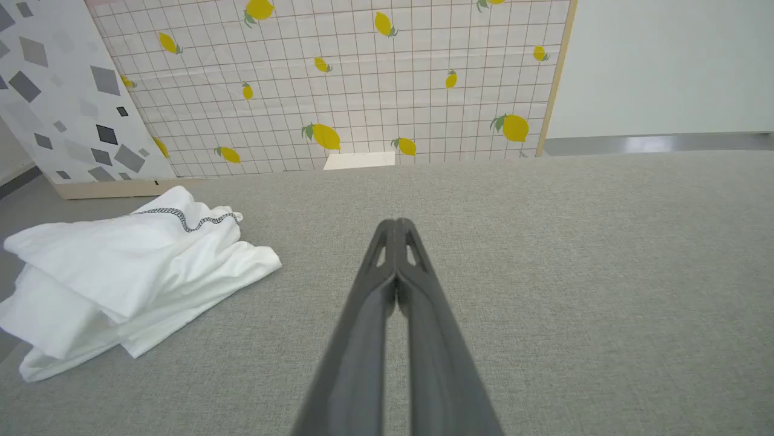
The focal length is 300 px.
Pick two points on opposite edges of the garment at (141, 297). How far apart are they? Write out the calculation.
Real span ≈ 11.0 cm
Endpoints: (118, 217), (155, 345)
Span in pixels = √((155 − 118)² + (345 − 217)²) = 133 px
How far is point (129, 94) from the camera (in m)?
0.87
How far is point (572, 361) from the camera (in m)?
0.20
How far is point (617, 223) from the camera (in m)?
0.30
